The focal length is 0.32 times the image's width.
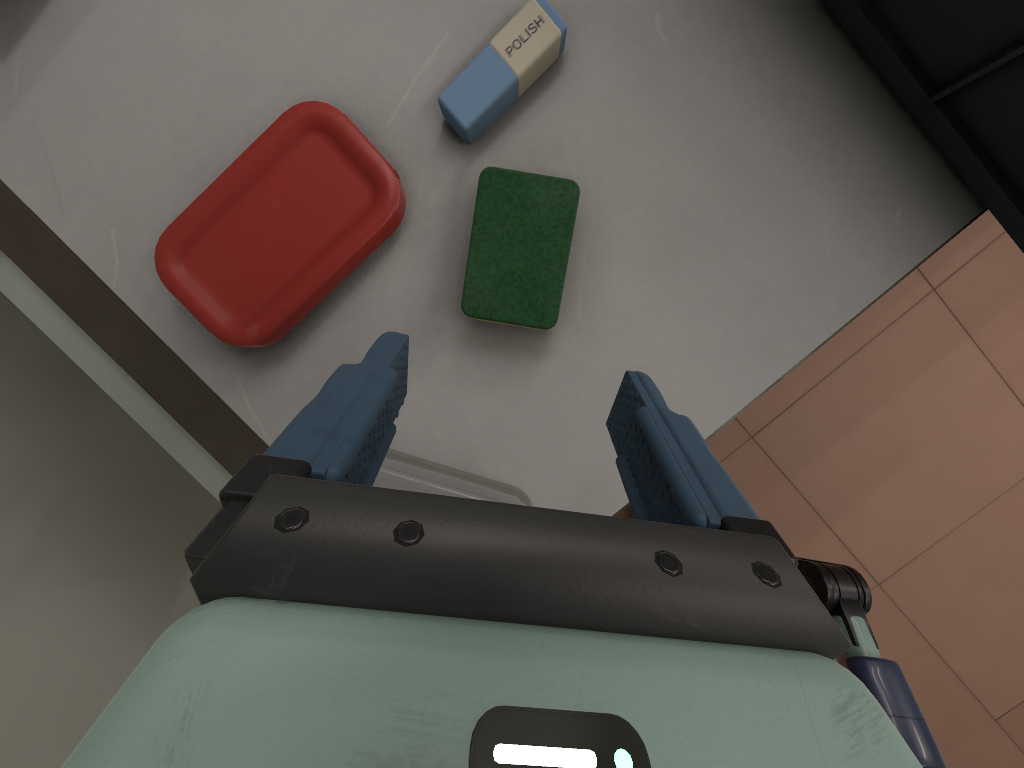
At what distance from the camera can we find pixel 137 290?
27.7cm

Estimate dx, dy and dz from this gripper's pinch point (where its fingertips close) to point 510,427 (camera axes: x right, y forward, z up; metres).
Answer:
(-0.002, 0.131, -0.034)

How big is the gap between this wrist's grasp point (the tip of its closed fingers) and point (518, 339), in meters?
0.127

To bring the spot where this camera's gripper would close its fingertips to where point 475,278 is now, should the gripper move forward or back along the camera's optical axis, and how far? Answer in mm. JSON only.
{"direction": "forward", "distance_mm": 86}

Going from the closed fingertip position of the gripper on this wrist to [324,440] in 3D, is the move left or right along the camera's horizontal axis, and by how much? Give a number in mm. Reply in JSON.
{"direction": "left", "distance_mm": 44}

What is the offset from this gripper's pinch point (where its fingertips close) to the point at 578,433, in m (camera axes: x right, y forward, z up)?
(0.050, 0.130, -0.039)

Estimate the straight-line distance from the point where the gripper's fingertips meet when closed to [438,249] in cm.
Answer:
16.0

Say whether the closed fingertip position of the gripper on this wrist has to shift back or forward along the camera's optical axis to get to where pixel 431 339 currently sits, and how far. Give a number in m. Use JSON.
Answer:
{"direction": "forward", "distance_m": 0.124}

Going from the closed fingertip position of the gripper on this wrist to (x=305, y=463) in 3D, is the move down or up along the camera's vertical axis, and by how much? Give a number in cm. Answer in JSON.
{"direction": "down", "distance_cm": 1.8}

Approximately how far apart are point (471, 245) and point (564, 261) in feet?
0.199

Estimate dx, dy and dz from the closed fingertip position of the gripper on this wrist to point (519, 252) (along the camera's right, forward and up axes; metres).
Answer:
(0.004, 0.084, 0.084)

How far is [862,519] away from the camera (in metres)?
1.065

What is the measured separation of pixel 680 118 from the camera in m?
0.255

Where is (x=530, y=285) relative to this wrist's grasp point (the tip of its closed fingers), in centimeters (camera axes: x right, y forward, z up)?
(1.1, 8.6, 6.3)

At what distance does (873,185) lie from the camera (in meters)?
0.257

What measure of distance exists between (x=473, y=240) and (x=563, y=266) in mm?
60

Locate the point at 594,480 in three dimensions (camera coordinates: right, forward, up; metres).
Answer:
(0.064, 0.288, -0.075)

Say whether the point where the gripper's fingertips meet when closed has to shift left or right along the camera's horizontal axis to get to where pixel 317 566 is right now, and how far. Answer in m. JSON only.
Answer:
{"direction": "left", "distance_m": 0.028}

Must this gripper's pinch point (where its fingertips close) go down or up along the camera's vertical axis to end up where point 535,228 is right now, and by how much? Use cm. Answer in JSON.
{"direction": "up", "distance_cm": 9.8}

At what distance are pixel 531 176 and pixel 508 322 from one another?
9.1 cm
